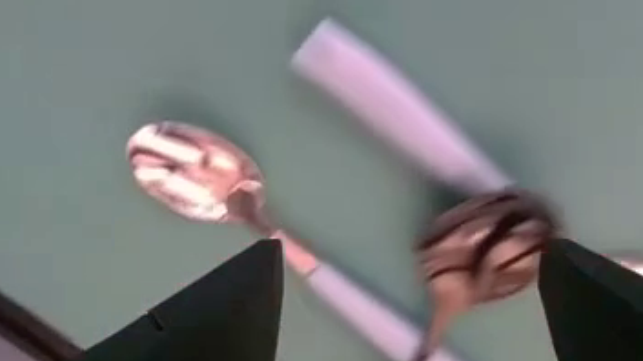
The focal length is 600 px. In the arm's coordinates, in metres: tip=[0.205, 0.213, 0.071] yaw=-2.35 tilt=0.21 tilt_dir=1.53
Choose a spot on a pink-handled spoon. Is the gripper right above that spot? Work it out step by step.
Pink-handled spoon: at (392, 128)
Going straight down, the gripper lands at: (447, 123)
Gap right in the picture ≈ -0.016 m
Gap up in the picture ≈ -0.003 m
Picture right, in the arm's axes = (cos(yaw), sin(yaw)) = (cos(-2.35), sin(-2.35)) = (-0.703, -0.711)
Picture up, in the arm's axes = (-sin(yaw), cos(yaw)) = (0.711, -0.703)
Move = gap right × picture right + gap up × picture up = -0.016 × (-0.703, -0.711) + (-0.003) × (0.711, -0.703) = (0.009, 0.013) m
Goal = tip + move = (0.205, 0.213) + (0.009, 0.013) = (0.214, 0.226) m
Length of the move = √(0.009² + 0.013²) = 0.016 m
Lined up (within 0.02 m)? 0.016 < 0.02, so yes
